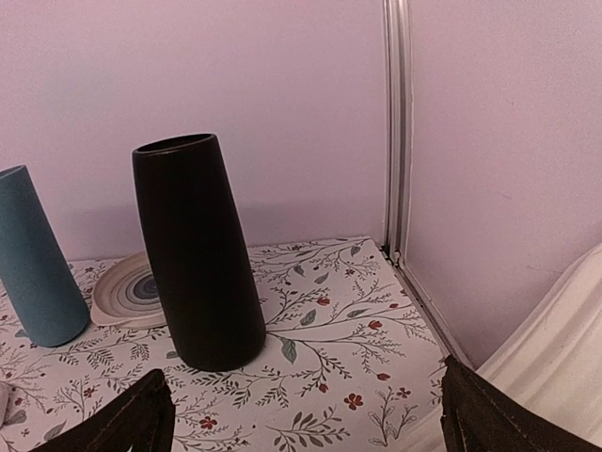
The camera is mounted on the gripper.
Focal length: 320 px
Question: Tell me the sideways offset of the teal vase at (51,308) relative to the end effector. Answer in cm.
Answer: For the teal vase at (51,308): 29.0 cm left.

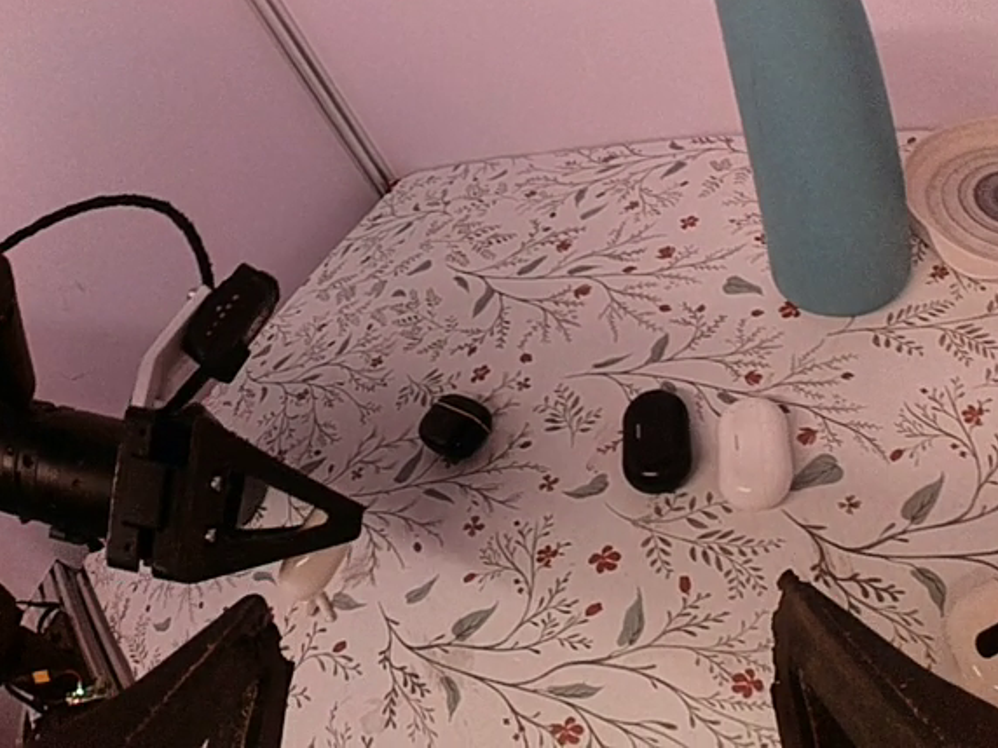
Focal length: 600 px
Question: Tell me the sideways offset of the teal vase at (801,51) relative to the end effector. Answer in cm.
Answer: For the teal vase at (801,51): 12.9 cm right.

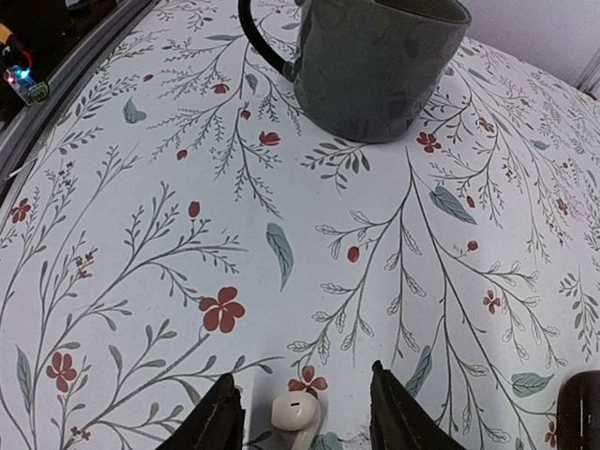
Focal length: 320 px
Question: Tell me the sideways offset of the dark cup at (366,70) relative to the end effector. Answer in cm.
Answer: For the dark cup at (366,70): 2.9 cm right.

